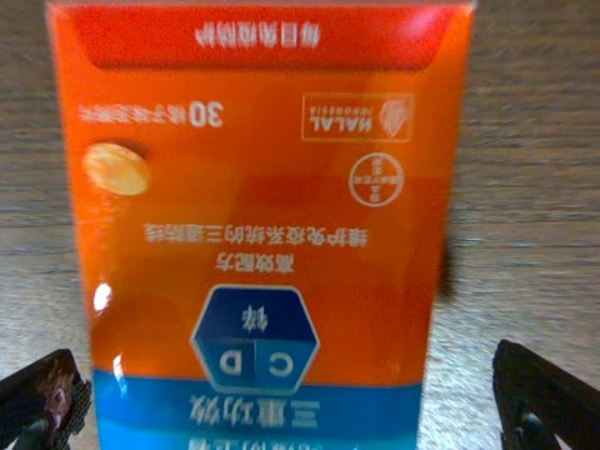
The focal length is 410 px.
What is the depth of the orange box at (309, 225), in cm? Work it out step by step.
Real size ≈ 6.4 cm
Opposite edges: (76, 225), (443, 225)
Size in pixels = 443 − 76 = 367 px
Distance from the camera = focal length × real size / size in pixels = 410 × 6.4 / 367 = 7.1 cm
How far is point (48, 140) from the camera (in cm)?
11.4
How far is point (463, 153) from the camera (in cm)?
10.4
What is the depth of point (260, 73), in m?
0.064
